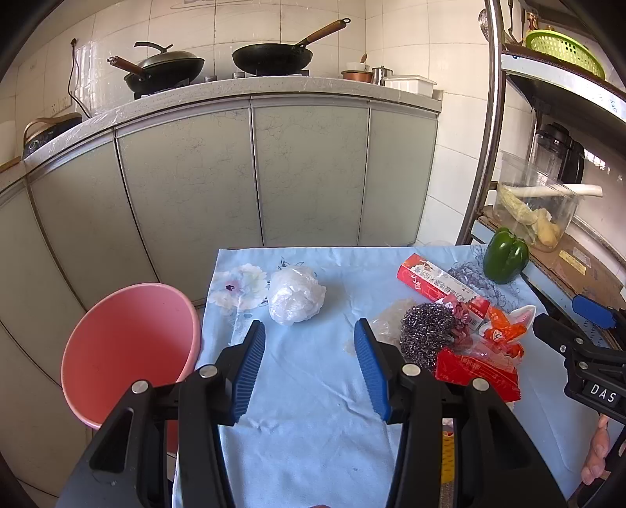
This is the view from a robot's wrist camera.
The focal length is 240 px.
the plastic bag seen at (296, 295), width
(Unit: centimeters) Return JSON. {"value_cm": 6.2}
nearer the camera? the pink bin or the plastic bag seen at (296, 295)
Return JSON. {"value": "plastic bag"}
